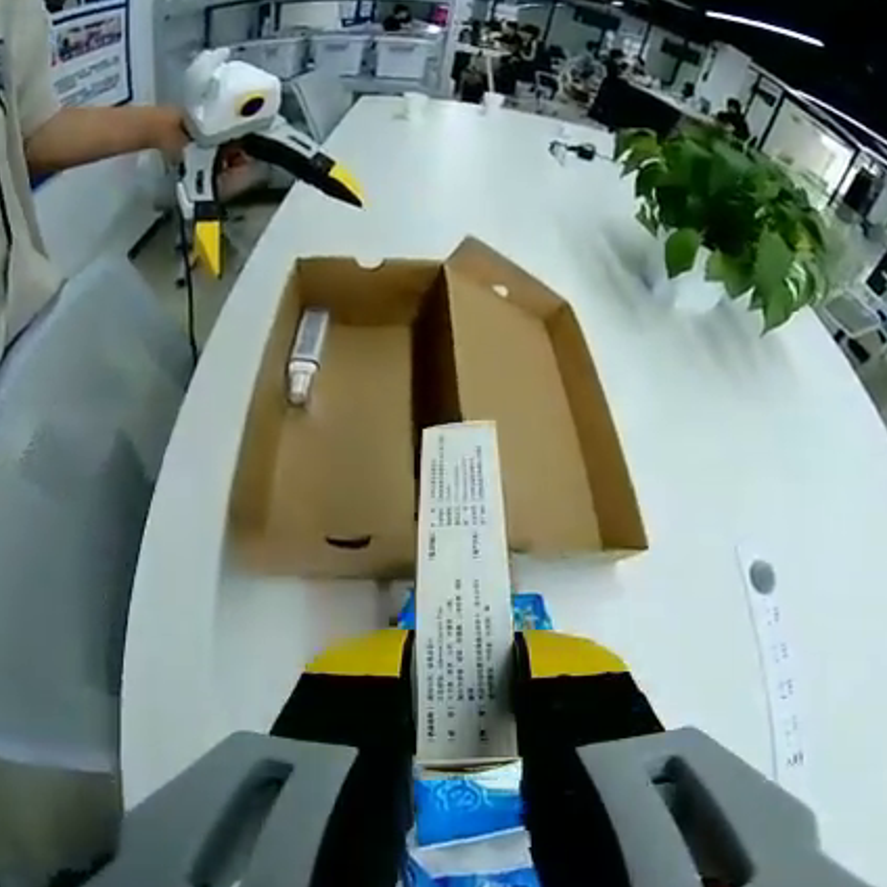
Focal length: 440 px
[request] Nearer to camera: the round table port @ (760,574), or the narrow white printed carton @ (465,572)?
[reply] narrow white printed carton
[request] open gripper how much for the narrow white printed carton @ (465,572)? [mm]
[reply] 27
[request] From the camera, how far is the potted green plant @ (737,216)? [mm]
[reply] 436
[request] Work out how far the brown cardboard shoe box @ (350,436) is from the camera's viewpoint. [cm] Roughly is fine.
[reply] 39
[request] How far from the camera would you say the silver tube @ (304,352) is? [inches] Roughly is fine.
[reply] 16
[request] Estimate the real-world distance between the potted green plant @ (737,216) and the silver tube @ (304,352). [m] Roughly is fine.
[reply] 0.54
